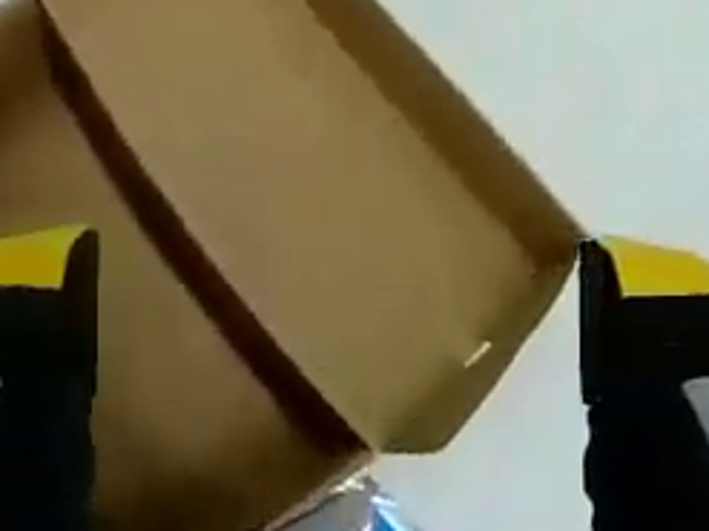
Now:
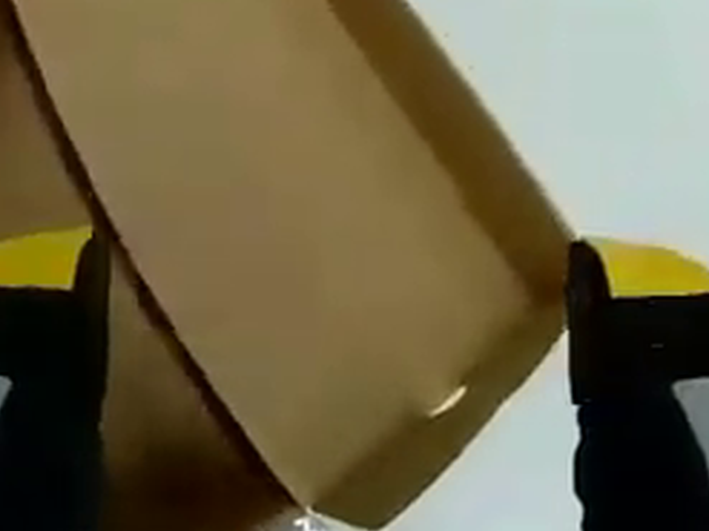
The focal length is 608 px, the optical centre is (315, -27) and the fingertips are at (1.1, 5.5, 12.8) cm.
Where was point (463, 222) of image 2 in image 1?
[472, 209]
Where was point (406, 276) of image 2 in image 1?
[431, 256]
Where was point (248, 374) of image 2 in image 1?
[316, 340]
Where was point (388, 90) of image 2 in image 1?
[395, 108]
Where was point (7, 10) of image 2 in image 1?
[67, 69]
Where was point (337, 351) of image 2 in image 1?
[383, 318]
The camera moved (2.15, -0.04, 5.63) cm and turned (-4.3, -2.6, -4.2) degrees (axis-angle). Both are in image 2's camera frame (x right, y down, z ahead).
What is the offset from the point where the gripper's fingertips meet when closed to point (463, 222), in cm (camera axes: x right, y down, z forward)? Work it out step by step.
Match in image 1: (472, 209)
Lens distortion: too large to triangulate
Estimated depth ~ 26.1 cm
Right of the camera ~ 6.9 cm
Down from the camera ~ 11.6 cm
Offset = (right, down, depth) - fingertips = (6.9, 11.6, 26.1) - (1.1, 5.5, 12.8) = (5.8, 6.1, 13.3) cm
Between the fingers? no
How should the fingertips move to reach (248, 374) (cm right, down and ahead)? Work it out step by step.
Match in image 1: (316, 340)
Lens distortion: too large to triangulate
Estimated depth ~ 18.1 cm
Right of the camera ~ -2.4 cm
Down from the camera ~ 14.3 cm
Offset = (right, down, depth) - fingertips = (-2.4, 14.3, 18.1) - (1.1, 5.5, 12.8) = (-3.5, 8.8, 5.3) cm
Between the fingers? no
